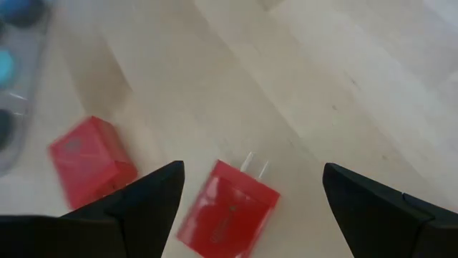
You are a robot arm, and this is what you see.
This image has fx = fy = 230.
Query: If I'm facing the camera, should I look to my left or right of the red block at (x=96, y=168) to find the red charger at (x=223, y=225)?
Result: left
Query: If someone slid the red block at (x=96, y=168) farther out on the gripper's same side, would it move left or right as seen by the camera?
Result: left
